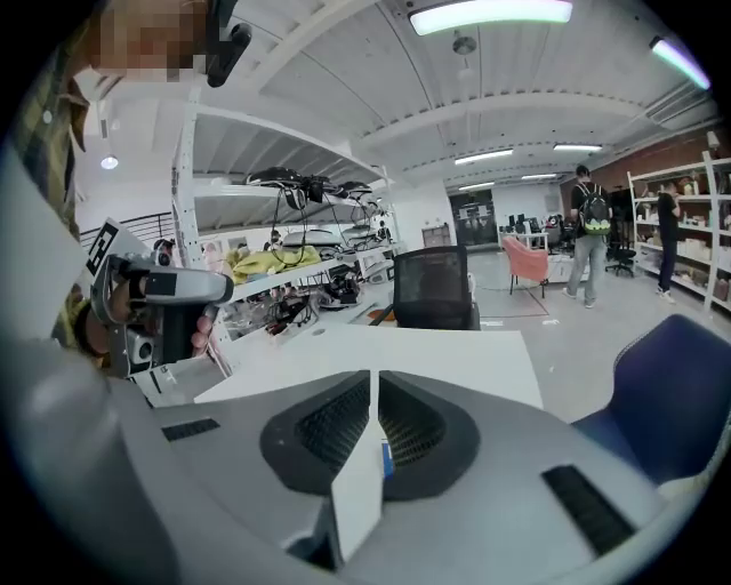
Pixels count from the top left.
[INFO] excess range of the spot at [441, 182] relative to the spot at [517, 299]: 2.16 m.
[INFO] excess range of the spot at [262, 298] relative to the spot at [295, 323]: 3.17 m.
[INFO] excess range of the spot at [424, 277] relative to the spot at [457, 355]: 0.67 m.
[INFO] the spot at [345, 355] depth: 0.50 m.
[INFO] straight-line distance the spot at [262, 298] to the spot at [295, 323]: 3.98 m.
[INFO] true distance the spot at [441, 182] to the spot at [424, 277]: 4.50 m.
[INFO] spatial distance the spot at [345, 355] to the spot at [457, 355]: 0.32 m.
